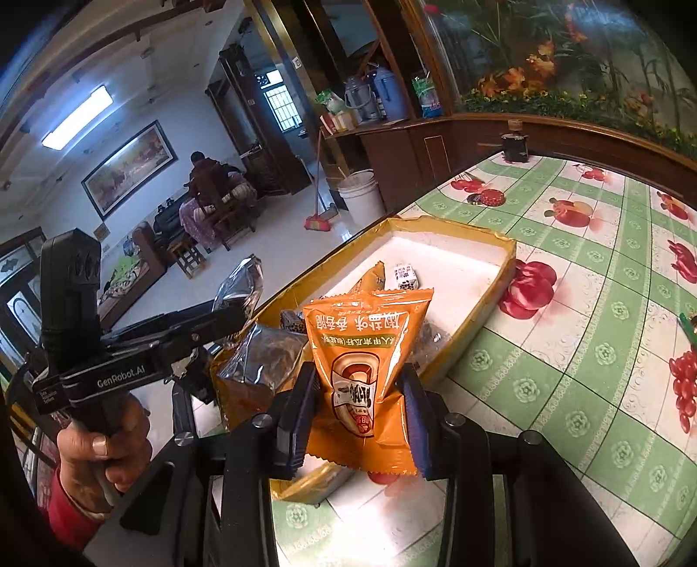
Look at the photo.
> How far away does the spot at <265, 172> sit from the point where this was shot?
3.59m, roughly.
> Tell me the distance from the camera to the spot at <520, 309>.
It's 0.22m away.
> what's the real distance the spot at <199, 240> to the spot at <392, 351>
I'd say 3.50m.
> Say the depth of the spot at <199, 240>.
The camera is 2.90m from the spot at <199, 240>.
> How far off is the spot at <248, 175> from whoever took this picture?
3.81m, roughly.
